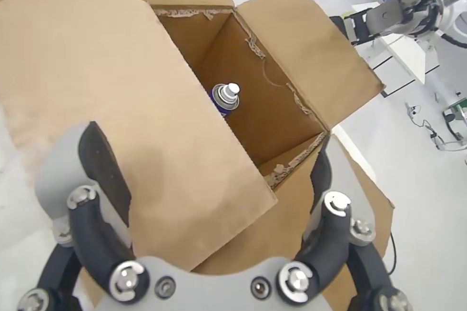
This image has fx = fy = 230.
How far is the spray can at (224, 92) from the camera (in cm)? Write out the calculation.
Physical size ≈ 4.1 cm
Edge pixels: (219, 84), (235, 108)
Size in pixels = √((235 - 219)² + (108 - 84)²) = 29 px
Distance = focal length × physical size / size in pixels = 230 × 4.1 / 29 = 32.5 cm
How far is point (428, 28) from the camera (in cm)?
33.2
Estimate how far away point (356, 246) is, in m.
0.08
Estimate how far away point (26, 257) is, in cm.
22.5
